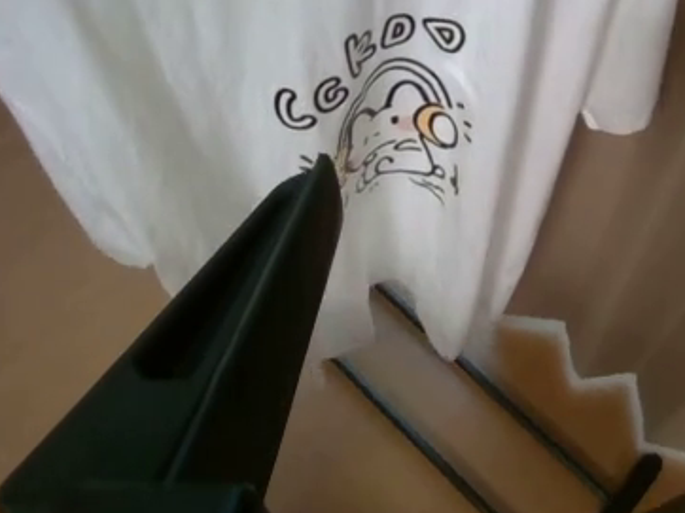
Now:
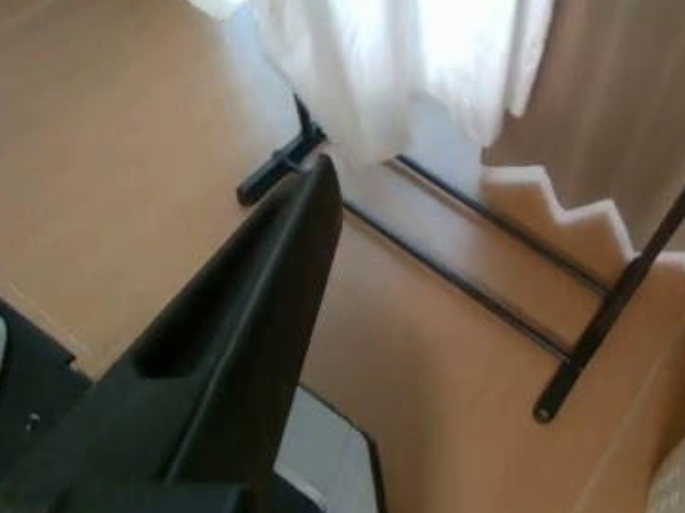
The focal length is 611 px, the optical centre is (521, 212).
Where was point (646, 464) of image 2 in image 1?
out of view
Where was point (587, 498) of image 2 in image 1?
out of view
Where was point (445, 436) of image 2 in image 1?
out of view
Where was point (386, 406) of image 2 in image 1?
out of view
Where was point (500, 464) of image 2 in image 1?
out of view
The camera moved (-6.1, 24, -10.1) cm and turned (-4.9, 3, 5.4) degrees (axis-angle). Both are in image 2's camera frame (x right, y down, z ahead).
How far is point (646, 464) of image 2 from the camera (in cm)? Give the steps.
Match in image 1: out of view, so can't triangulate
Depth ≈ 111.0 cm
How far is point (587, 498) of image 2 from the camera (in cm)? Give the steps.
Match in image 1: out of view, so can't triangulate
Depth ≈ 107.4 cm
